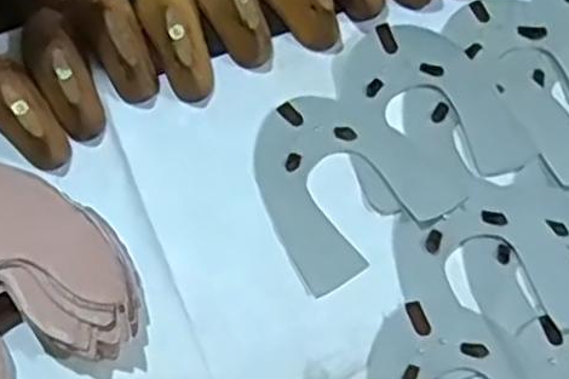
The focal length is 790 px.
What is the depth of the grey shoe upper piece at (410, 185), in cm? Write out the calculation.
Endpoints: (303, 284), (458, 179)
True span ~ 15.9 cm
Span in the image = sqrt((458 - 303)**2 + (284 - 179)**2) = 187 px
Depth = focal length * true span / span in the image = 790 * 15.9 / 187 = 67.2 cm
